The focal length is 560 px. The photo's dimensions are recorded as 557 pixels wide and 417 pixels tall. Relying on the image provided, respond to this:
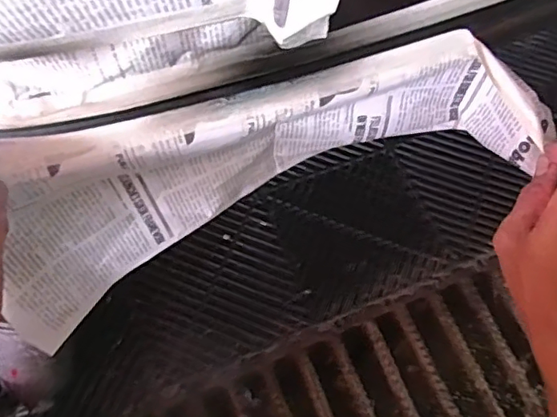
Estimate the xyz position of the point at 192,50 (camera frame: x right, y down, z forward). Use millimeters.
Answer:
(-57, -105, 376)

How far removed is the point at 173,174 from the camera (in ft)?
1.502

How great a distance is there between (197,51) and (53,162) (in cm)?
12.2

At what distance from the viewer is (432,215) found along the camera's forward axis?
735mm

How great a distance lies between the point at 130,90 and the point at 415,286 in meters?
0.456

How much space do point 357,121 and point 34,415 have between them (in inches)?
19.40

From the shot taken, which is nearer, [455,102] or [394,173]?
[455,102]

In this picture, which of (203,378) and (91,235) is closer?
(91,235)

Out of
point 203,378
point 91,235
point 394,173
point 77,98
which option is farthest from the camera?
point 394,173

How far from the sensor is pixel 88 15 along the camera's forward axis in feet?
0.902

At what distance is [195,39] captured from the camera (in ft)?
1.218

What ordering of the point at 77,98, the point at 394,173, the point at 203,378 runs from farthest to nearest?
the point at 394,173, the point at 203,378, the point at 77,98

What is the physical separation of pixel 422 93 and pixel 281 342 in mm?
358

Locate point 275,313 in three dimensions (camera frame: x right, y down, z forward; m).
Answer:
(-0.004, 0.130, 0.689)

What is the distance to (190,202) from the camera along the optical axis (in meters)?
0.483

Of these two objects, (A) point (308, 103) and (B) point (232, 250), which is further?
(B) point (232, 250)

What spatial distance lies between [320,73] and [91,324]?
43.9 centimetres

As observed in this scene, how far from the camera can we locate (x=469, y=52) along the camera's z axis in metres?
0.414

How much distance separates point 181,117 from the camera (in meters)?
0.385

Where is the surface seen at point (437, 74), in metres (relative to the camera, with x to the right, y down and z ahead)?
(0.125, -0.106, 0.435)

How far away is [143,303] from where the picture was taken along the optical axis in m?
0.687

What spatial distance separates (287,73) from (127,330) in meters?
0.418

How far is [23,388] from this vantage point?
591mm
